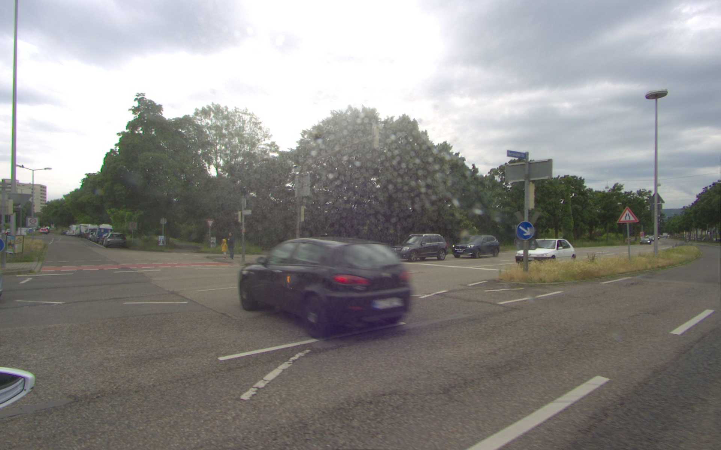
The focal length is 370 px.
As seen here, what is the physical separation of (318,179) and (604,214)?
2421 inches

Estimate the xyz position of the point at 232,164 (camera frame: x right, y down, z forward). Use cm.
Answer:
(-1289, -654, 3704)

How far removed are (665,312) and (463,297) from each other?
4029 mm

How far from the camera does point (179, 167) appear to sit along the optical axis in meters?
35.3

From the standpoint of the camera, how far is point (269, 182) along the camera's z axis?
3726cm

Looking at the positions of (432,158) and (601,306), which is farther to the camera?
(432,158)

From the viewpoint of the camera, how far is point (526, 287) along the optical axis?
11247mm

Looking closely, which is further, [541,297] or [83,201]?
[83,201]

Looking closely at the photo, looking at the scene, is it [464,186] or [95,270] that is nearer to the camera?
[95,270]

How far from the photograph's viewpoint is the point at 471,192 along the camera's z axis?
4046 centimetres

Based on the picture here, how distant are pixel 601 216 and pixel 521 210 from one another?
1178 inches

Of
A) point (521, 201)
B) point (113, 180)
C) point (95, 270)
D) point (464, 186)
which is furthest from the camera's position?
point (521, 201)

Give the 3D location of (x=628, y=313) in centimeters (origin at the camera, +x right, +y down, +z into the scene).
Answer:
(533, 157, 735)

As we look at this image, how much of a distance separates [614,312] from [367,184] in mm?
26568

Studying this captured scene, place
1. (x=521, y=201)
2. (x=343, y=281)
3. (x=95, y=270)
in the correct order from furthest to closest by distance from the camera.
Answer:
(x=521, y=201), (x=95, y=270), (x=343, y=281)

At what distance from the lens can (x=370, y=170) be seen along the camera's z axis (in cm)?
3454

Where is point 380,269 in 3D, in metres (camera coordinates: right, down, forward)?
(0.27, 0.51, 5.11)

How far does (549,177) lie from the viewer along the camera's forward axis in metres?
11.8

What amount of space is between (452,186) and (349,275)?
39.5 m

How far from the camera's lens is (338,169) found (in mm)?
31955

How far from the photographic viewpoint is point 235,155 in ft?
129

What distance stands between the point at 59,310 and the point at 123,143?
3485 cm

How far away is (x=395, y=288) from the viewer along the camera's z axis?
16.3ft
